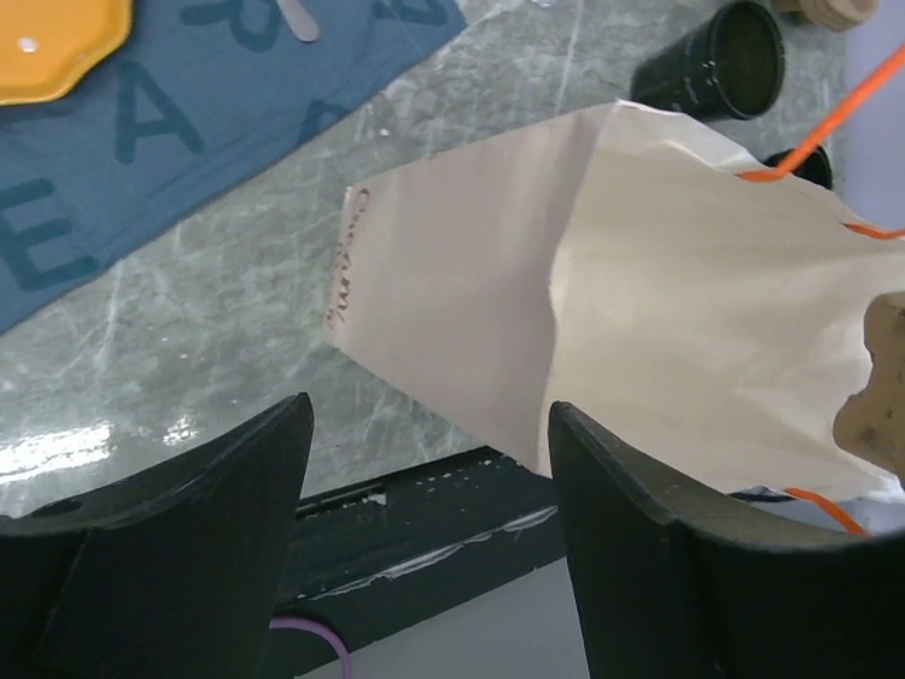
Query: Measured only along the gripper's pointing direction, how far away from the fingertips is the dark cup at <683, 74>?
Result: Estimated 36 cm.
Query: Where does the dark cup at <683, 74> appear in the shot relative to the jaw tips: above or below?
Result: In the shot, the dark cup at <683, 74> is above the jaw tips.
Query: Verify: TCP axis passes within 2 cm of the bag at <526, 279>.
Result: no
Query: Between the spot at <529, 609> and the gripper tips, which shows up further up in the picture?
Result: In the picture, the gripper tips appear further up.
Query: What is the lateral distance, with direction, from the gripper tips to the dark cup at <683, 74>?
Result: 19 cm to the right or so.
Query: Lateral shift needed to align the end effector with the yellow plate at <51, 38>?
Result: 22 cm to the left.
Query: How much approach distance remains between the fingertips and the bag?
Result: 7 cm or so.
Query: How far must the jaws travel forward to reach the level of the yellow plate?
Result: Estimated 24 cm.
